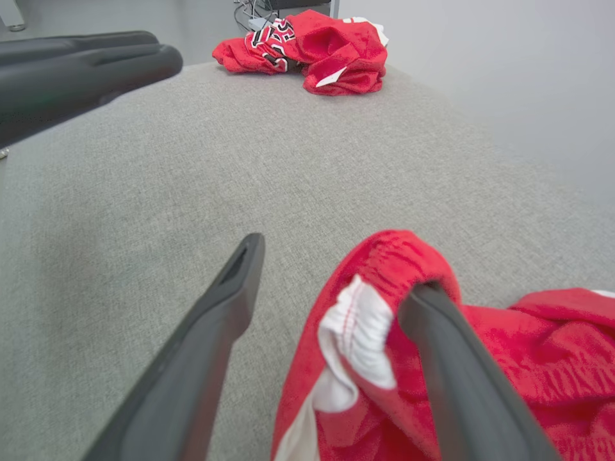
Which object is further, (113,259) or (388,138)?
(388,138)

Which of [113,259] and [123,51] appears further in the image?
[113,259]

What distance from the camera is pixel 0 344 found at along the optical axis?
0.174 m

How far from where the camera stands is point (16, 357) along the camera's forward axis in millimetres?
169

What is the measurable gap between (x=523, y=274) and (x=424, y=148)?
0.147 m

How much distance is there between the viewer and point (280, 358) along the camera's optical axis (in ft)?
0.515

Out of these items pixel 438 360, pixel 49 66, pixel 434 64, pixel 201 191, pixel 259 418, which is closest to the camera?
pixel 438 360

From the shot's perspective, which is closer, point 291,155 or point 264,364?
point 264,364

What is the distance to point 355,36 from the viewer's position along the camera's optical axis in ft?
1.121

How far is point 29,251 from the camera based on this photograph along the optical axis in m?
0.216

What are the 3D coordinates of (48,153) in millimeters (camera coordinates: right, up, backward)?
(-232, 69, -286)

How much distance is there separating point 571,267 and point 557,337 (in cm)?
10.3

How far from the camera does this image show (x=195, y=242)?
8.12 inches

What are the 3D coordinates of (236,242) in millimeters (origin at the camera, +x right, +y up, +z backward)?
(-46, -7, -205)

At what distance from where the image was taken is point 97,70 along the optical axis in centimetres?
9.6

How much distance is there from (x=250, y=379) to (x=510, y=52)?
68.1 centimetres

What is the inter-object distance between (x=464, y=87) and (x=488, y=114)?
8.4 cm

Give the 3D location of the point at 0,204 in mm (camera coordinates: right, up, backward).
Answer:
(-241, 20, -250)

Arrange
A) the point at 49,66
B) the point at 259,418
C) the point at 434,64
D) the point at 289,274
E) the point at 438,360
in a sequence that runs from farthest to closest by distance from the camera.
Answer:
the point at 434,64 → the point at 289,274 → the point at 259,418 → the point at 49,66 → the point at 438,360

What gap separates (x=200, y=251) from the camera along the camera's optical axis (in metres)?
0.202

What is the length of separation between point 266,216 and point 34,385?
15.3 centimetres

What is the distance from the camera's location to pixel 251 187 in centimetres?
23.9

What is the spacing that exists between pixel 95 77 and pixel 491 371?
0.131 m
